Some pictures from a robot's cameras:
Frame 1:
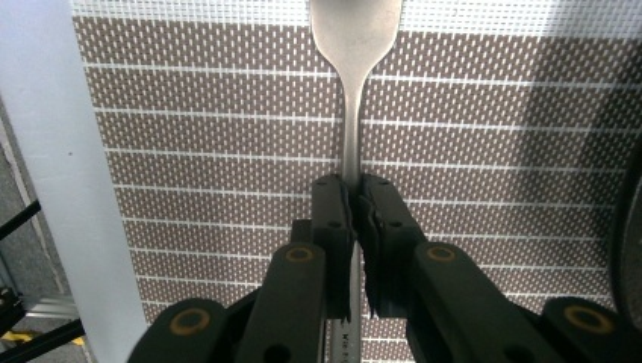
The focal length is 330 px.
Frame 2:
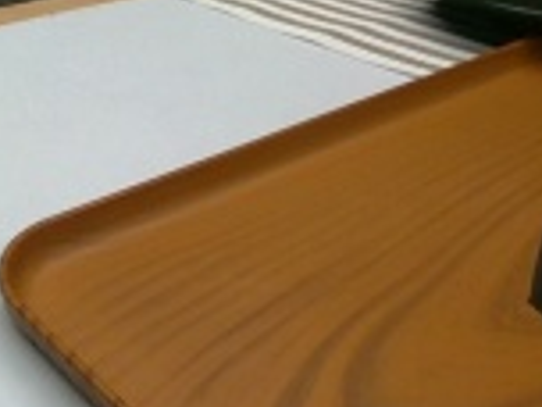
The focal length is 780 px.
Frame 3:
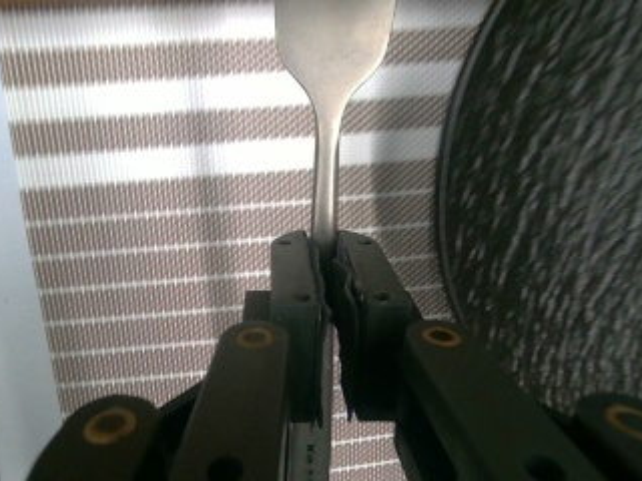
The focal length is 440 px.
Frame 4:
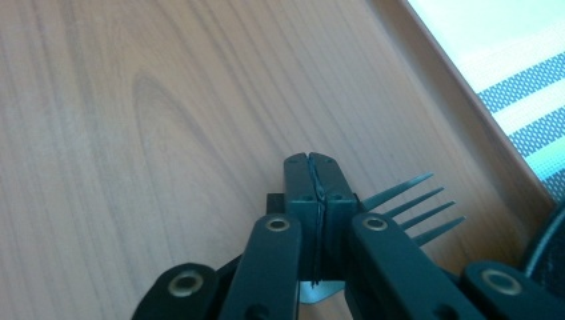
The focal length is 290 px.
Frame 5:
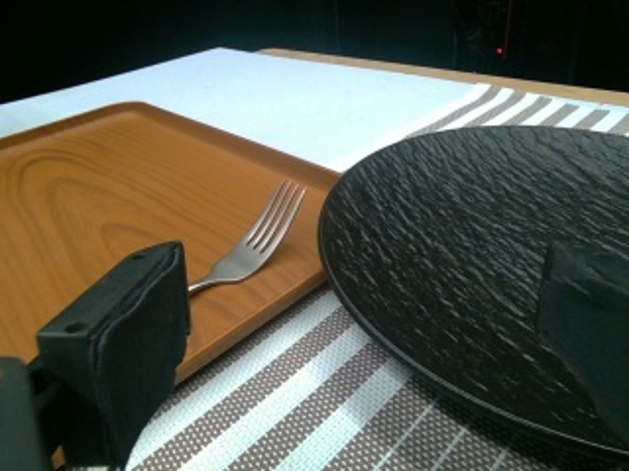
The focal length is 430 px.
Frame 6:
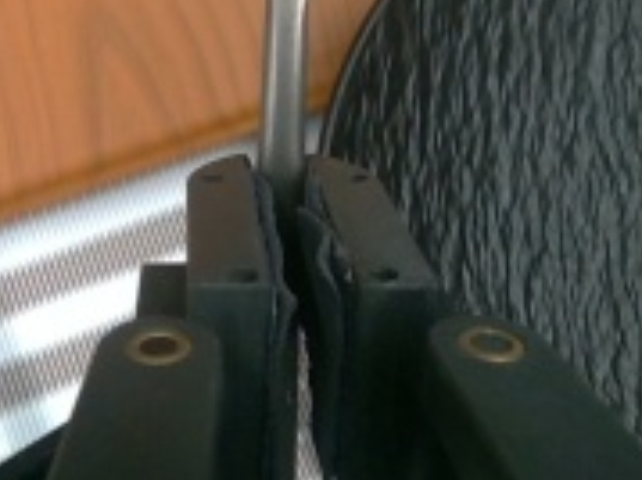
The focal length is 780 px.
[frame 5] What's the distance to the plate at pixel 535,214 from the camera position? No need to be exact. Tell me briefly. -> Depth: 21 cm.
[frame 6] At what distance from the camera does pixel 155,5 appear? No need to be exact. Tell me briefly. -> I'd estimate 21 cm.
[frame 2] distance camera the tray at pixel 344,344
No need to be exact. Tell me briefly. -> 24 cm from the camera.
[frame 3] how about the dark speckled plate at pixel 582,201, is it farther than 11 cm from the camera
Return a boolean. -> true
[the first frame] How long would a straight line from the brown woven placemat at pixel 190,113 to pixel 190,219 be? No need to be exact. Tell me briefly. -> Roughly 4 cm in a straight line.
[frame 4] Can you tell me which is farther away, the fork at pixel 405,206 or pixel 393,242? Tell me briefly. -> The fork at pixel 405,206, by depth.
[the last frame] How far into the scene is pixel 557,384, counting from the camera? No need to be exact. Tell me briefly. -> About 7 cm.
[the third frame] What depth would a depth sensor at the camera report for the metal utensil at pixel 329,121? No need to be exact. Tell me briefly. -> Around 11 cm.
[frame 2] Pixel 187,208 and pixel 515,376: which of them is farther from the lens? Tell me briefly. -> Pixel 187,208 is the farther one.
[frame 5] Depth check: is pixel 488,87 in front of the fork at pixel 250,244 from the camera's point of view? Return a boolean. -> false
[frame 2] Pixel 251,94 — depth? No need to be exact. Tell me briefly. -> The camera is 41 cm from pixel 251,94.
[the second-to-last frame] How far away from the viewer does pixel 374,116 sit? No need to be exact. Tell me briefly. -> Estimated at 38 cm.
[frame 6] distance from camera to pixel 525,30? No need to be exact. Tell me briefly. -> 22 cm or so.
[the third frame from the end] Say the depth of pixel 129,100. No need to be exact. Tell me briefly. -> It's roughly 12 cm from the lens.
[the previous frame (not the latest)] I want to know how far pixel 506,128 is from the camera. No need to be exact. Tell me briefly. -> I'd say 26 cm.
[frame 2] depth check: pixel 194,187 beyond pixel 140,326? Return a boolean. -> true
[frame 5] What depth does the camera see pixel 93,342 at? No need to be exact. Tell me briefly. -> Around 6 cm.
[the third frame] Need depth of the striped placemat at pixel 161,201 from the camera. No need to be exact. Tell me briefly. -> The camera is 15 cm from the striped placemat at pixel 161,201.
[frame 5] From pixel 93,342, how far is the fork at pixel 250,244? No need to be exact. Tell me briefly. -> Roughly 17 cm.
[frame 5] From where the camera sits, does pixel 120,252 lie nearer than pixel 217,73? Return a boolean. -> true
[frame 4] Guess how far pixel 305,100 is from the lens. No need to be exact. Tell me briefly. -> Pixel 305,100 sits about 13 cm away.
